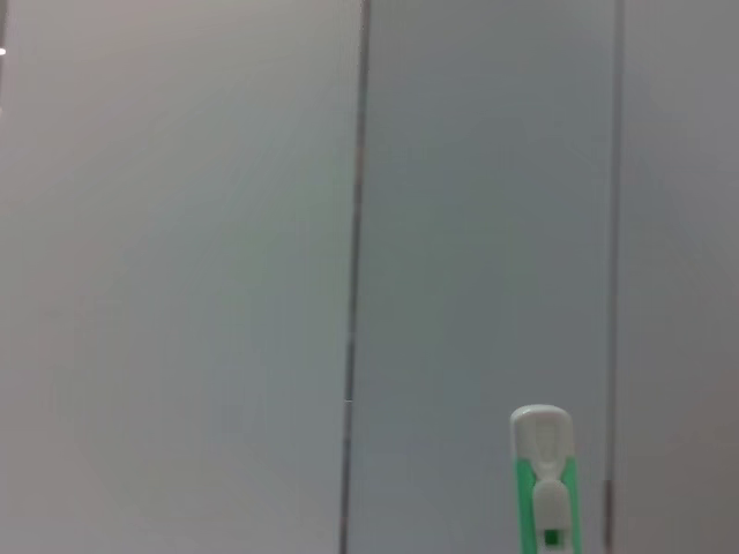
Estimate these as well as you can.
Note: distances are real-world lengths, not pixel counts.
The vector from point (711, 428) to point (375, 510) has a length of 43.6 cm.
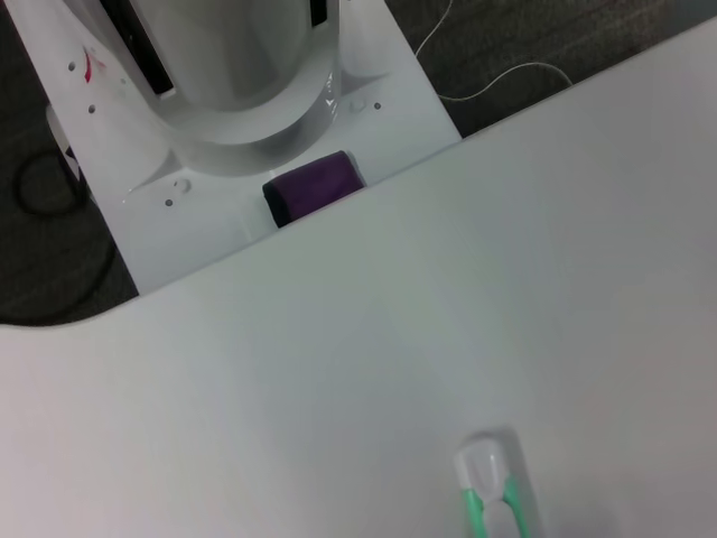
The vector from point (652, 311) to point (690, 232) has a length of 3.0 cm.
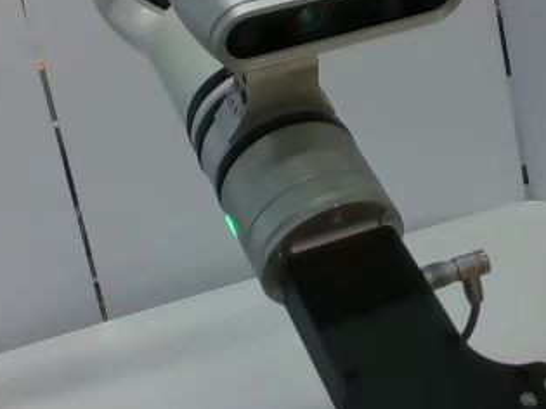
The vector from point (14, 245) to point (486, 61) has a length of 44.2 cm.
